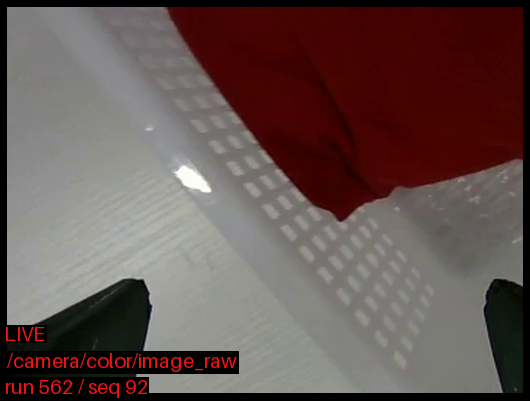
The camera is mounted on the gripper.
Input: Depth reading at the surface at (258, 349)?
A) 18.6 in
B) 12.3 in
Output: B) 12.3 in
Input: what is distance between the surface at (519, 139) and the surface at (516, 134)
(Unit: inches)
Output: 0.1 in.
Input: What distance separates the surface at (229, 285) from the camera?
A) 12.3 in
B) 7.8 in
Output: A) 12.3 in
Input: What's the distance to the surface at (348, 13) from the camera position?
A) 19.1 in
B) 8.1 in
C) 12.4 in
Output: B) 8.1 in
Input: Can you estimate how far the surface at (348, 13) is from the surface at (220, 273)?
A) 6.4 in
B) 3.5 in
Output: A) 6.4 in
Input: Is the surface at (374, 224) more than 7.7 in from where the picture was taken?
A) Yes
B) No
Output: A) Yes
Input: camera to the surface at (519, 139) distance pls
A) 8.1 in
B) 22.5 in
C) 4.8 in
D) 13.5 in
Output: A) 8.1 in
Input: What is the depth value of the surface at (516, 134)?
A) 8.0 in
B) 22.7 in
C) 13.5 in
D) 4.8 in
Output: A) 8.0 in
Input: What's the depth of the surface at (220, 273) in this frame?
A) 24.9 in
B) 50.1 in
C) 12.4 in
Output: C) 12.4 in
